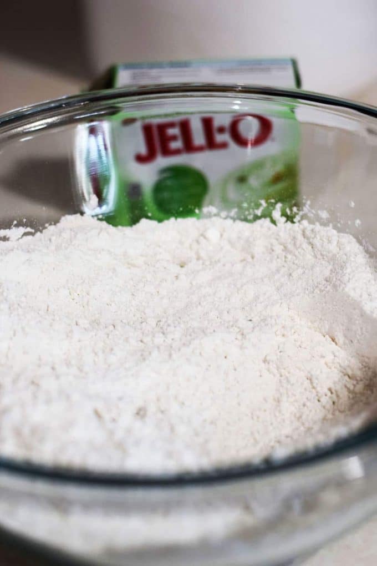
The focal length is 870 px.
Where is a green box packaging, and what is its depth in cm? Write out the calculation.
Location: (191, 148)
Endpoints: (77, 169), (297, 130)
Apparent span = √((297 − 77)² + (169 − 130)²) = 223 px
Physical span ≈ 9.3 cm
Distance = focal length × physical span / apparent span = 870 × 9.3 / 223 = 36.3 cm
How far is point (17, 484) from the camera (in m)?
0.229
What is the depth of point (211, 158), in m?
0.374
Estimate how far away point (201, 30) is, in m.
0.463
